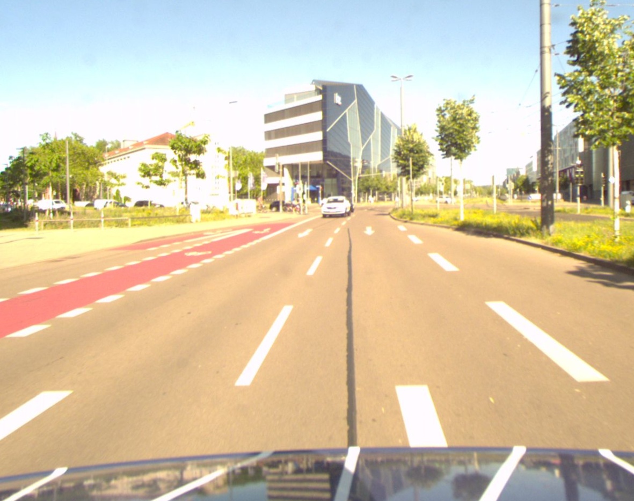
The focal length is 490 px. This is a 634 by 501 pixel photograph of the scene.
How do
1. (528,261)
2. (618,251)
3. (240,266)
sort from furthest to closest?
(240,266) > (528,261) > (618,251)

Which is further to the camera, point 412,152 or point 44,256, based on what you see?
point 412,152

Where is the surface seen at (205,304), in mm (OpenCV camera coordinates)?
(-1770, 850, 8294)

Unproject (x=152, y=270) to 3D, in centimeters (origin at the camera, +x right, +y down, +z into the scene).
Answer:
(-403, 45, 1269)

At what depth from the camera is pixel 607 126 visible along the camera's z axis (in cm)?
1063

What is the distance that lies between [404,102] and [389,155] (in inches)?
462

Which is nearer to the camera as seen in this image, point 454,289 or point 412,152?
point 454,289

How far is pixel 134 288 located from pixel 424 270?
19.9ft

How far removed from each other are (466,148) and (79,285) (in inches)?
697

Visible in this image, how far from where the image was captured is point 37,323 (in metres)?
7.55

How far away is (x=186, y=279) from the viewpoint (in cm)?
1105

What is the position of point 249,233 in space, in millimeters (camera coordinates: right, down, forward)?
(-3143, -896, 24281)

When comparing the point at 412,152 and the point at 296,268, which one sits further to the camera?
the point at 412,152

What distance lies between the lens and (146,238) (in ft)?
72.2

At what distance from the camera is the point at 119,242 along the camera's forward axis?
20.4 metres

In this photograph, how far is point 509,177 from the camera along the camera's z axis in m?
72.8

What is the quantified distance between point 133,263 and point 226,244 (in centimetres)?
505

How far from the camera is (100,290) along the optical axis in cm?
1011

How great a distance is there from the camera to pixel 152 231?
83.1 ft

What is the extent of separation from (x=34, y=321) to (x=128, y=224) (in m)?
21.4

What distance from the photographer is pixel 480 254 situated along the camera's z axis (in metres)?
13.0

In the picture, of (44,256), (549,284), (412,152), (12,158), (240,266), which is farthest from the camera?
(12,158)

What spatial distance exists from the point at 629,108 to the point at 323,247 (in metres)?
9.69
